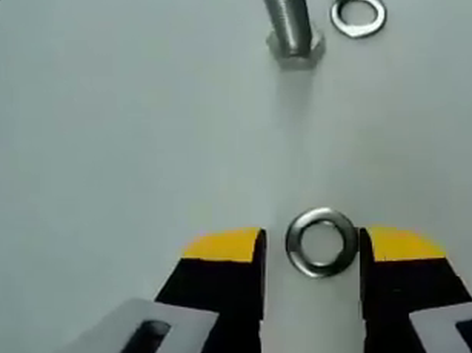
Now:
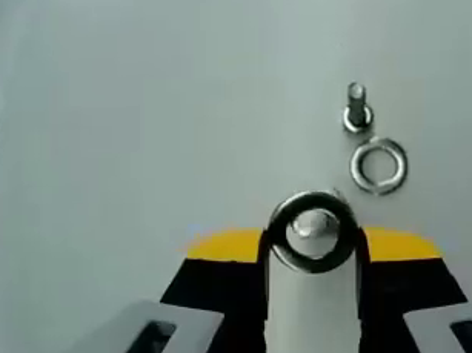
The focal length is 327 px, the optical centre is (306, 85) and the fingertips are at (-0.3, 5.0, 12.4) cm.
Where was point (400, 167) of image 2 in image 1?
[379, 18]
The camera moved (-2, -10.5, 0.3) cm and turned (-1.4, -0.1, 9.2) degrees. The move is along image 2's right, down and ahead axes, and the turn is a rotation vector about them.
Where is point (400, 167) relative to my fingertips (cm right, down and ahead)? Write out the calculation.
In image 1: (379, 18)
Lens distortion: small
Without the rotation = (379, 18) rotated by (1.4, 0.1, -9.2) degrees = (368, -1)
Parallax in y = -1 - 167 = -168 px
Pixels from centre = -1 - 85 = -86 px
Depth = (focal length × move down - pixels from centre × move ahead) / parallax = (327 × (-10.5) - (-86) × 0.3) / (-168) = (-3433.5 - (-25.8)) / (-168) = -3407.7 / (-168) = 20.3 cm
Right of the camera ≈ 6.1 cm
Down from the camera ≈ 5.4 cm
From the fingertips = (right, down, depth) - fingertips = (6.1, 5.4, 20.3) - (-0.3, 5.0, 12.4) = (6.4, 0.4, 7.9) cm
Would the fingertips close on that exact spot? no
